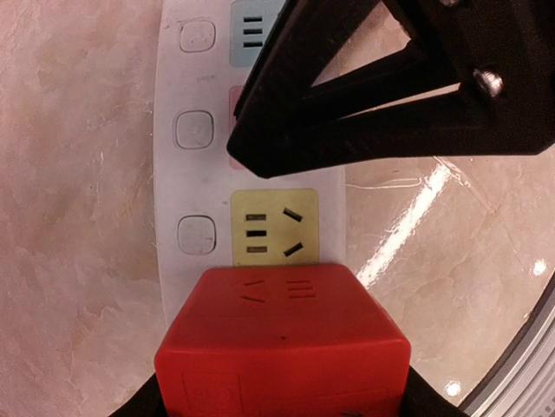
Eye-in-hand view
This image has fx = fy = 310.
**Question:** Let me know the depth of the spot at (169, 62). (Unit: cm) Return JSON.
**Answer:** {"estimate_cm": 11.2}

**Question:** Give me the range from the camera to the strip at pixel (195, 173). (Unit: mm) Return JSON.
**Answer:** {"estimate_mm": 116}

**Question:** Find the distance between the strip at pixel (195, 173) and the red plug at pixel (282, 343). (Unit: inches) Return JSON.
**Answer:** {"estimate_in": 3.0}

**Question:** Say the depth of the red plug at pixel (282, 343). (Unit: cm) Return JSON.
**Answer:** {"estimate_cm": 6.2}

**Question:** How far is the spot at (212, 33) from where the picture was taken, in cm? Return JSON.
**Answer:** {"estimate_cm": 11.1}

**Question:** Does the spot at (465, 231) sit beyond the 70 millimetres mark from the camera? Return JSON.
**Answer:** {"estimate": true}

